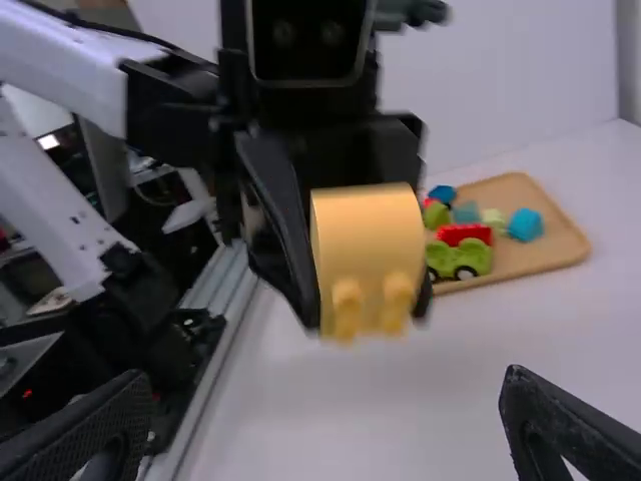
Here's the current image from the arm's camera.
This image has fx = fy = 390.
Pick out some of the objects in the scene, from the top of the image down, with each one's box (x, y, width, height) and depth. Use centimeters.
wooden tray: [434, 172, 157, 124], 48.1 cm
blue toy block: [428, 185, 29, 19], 65.8 cm
blue toy block: [453, 201, 28, 23], 57.3 cm
blue toy block: [508, 208, 36, 35], 50.2 cm
light green toy block: [481, 208, 26, 27], 53.0 cm
red toy block: [436, 223, 57, 24], 53.9 cm
green toy car: [426, 237, 66, 46], 48.4 cm

